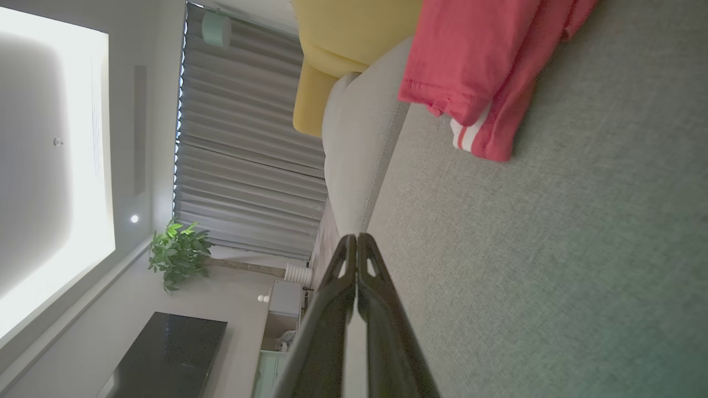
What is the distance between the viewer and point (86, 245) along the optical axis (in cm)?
260.8

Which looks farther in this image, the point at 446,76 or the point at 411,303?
the point at 411,303

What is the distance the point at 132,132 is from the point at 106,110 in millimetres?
634

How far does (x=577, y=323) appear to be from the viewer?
4.37 inches

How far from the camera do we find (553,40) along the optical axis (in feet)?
0.430

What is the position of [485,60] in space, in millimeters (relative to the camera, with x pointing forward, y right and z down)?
(147, 72, -88)

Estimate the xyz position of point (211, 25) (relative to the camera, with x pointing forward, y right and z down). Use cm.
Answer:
(257.8, -139.6, -190.7)

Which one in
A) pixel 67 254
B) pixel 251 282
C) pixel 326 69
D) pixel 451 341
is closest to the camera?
pixel 451 341

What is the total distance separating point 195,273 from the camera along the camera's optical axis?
330.1 centimetres

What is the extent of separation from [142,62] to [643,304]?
3.910 metres

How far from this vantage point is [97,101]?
2255 mm

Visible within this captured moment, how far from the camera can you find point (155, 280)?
3.097 meters

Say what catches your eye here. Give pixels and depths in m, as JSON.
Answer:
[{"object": "garment", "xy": [481, 66], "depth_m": 0.149}]

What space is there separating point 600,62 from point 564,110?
2.4 cm

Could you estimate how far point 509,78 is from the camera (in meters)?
0.146

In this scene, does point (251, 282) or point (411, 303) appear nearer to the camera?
point (411, 303)

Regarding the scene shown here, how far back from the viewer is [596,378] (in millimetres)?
101

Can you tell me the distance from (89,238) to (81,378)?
1331 millimetres
